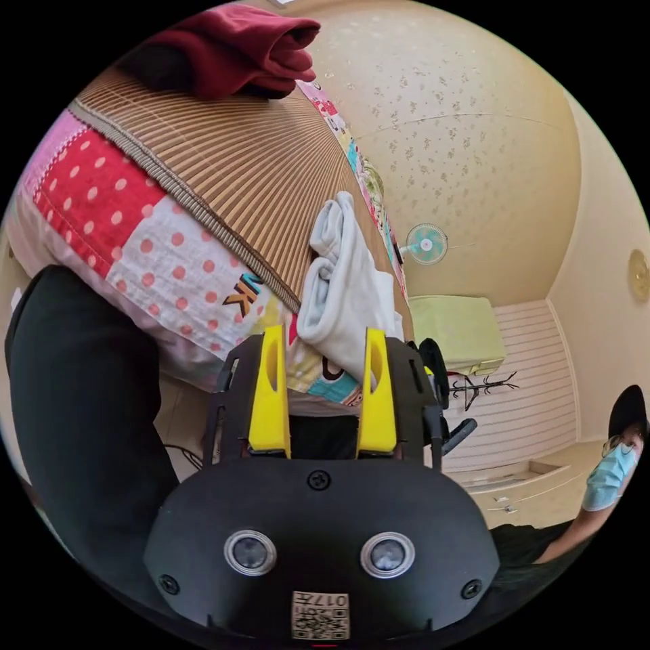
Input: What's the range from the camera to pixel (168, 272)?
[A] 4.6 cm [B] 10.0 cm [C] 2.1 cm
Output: B
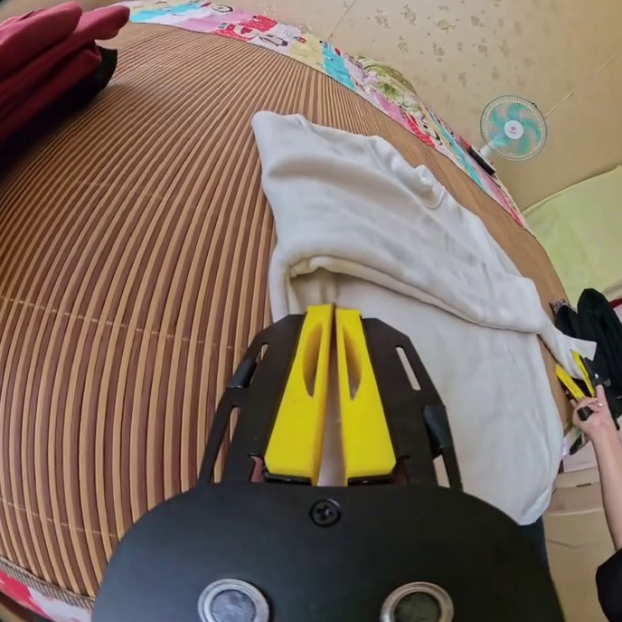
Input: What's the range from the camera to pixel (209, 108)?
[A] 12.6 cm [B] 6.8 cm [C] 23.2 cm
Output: C
